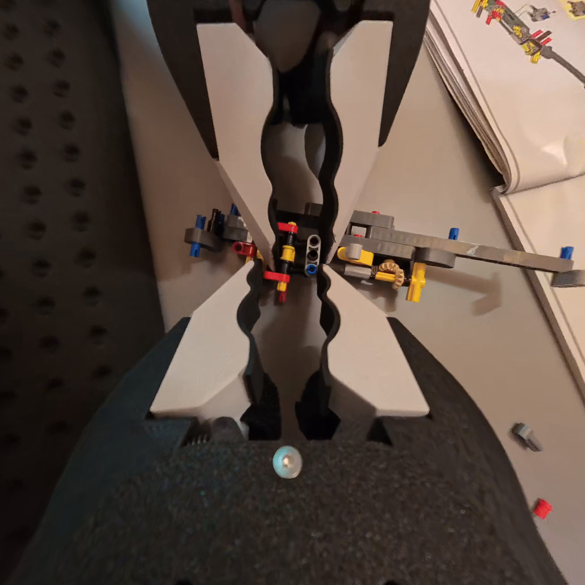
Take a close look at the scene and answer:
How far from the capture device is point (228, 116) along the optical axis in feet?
0.317

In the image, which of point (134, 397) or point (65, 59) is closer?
point (134, 397)

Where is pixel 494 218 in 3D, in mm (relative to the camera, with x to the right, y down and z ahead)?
(148, -54, 180)

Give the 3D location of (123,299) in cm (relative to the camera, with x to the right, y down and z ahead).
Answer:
(-9.5, 0.4, 13.8)

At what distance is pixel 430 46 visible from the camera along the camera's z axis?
19.5 cm

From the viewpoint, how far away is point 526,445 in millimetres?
159

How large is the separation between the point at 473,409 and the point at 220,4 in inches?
5.65

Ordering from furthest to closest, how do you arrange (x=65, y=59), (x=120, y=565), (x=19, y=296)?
(x=65, y=59)
(x=19, y=296)
(x=120, y=565)

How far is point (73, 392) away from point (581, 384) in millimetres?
310

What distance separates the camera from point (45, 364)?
0.419ft

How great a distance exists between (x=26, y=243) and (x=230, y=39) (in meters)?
0.148

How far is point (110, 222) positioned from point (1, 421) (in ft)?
0.375

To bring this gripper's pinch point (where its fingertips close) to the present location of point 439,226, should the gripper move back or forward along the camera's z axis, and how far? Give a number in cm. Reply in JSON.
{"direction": "forward", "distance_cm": 2.4}

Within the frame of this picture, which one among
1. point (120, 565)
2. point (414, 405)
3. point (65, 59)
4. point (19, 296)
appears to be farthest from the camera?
point (65, 59)

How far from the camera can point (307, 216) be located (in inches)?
5.99

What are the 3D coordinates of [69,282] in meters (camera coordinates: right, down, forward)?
(-0.122, -0.005, 0.134)

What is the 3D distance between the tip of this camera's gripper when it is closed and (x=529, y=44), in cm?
26.8

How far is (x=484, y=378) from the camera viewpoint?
0.536 ft

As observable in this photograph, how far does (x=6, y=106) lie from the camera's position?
14.4 cm

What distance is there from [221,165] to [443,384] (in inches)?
4.52

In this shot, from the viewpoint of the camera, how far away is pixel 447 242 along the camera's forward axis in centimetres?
14.5

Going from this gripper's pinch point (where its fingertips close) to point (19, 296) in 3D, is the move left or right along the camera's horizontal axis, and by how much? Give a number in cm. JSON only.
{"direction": "left", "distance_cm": 14.5}

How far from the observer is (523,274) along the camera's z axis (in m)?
0.175

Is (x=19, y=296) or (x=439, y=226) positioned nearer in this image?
(x=19, y=296)

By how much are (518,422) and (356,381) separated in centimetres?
16.9

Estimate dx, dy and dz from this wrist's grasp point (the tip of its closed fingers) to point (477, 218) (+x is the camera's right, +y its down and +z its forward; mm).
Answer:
(136, -39, 27)

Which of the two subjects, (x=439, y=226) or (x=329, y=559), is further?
(x=439, y=226)
